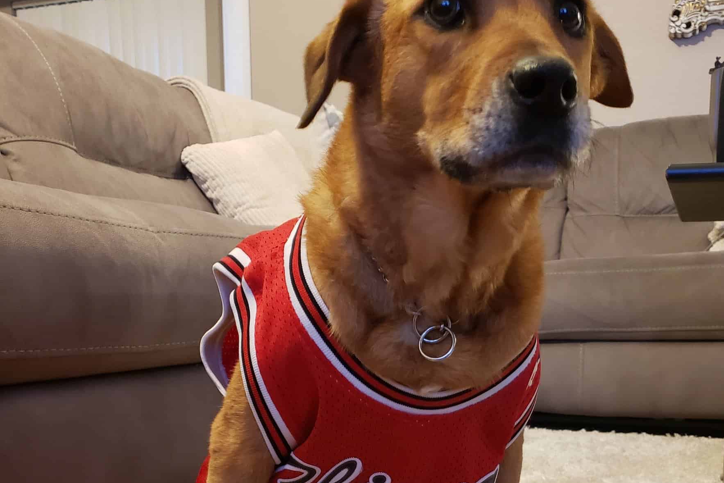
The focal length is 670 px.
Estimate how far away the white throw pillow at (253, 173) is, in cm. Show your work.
Edge pixels: (186, 169), (307, 170)
Real span ~ 33.9 cm
Apparent span = sqrt((307 - 186)**2 + (170 - 169)**2) = 121 px
Distance = focal length * real span / apparent span = 670 * 33.9 / 121 = 187.7 cm
